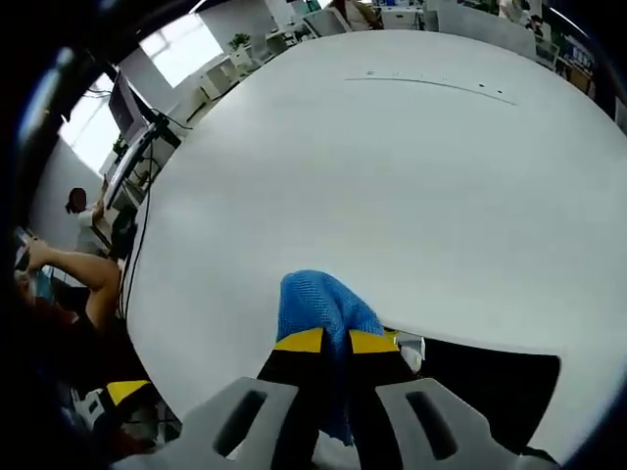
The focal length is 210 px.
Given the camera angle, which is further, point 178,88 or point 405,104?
point 178,88

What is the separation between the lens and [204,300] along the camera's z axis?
0.595 feet

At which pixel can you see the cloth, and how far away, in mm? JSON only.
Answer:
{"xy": [318, 304], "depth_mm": 108}

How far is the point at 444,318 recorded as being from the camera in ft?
0.376

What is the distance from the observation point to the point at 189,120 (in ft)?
9.584

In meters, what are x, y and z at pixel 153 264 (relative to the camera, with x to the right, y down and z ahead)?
(-0.274, 0.044, 0.246)

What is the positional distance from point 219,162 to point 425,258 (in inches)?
12.10

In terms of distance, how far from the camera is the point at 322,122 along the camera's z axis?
0.239 m

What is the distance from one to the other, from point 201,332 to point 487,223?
0.283 m

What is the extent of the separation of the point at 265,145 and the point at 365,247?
7.90 inches

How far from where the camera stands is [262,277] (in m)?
0.171

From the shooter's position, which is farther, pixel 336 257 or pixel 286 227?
pixel 286 227

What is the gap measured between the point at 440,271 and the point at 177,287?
0.276 metres

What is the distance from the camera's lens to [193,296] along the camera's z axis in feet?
0.619

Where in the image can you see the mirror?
(490, 377)

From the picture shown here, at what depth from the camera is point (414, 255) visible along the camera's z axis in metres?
0.141

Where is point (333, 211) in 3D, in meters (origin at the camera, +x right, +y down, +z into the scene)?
(0.009, -0.023, 0.177)

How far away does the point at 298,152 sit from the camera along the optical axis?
8.87 inches

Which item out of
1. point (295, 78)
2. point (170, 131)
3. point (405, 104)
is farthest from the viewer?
point (170, 131)
